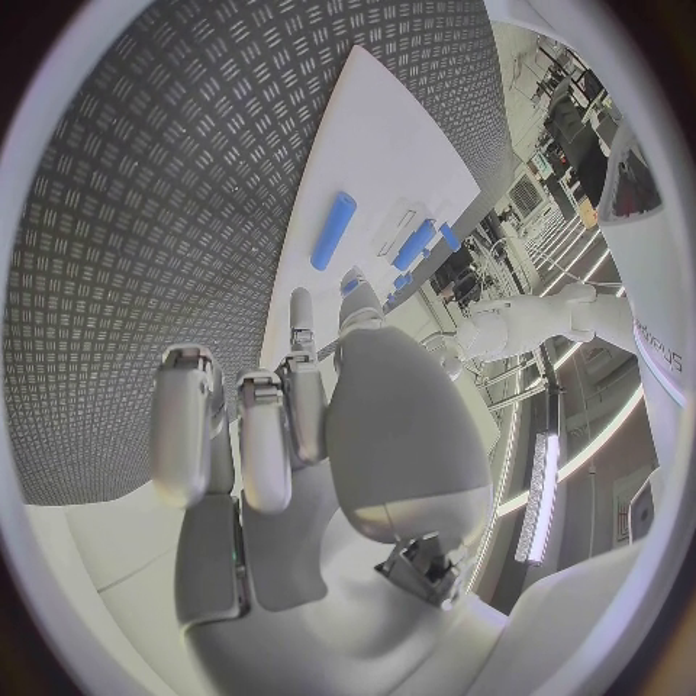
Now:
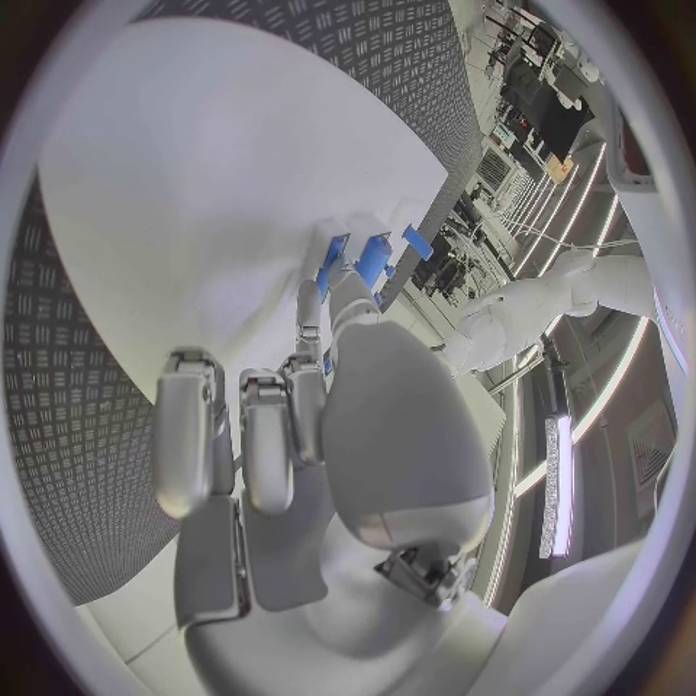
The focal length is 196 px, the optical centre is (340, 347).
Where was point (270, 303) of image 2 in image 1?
[361, 237]
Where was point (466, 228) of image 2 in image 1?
[489, 243]
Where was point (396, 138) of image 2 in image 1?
[450, 161]
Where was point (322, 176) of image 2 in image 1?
[411, 173]
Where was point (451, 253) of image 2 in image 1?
[472, 266]
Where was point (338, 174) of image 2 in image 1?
[418, 174]
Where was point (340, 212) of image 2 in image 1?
[411, 196]
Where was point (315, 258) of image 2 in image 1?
[393, 219]
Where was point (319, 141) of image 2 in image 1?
[416, 155]
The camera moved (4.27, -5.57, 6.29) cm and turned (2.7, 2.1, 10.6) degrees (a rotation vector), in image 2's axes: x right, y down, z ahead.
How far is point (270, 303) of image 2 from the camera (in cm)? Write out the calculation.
In image 1: (361, 237)
Lens distortion: too large to triangulate
Depth ~ 11.8 cm
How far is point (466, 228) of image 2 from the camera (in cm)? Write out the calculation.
In image 1: (489, 243)
Lens distortion: too large to triangulate
Depth ~ 60.9 cm
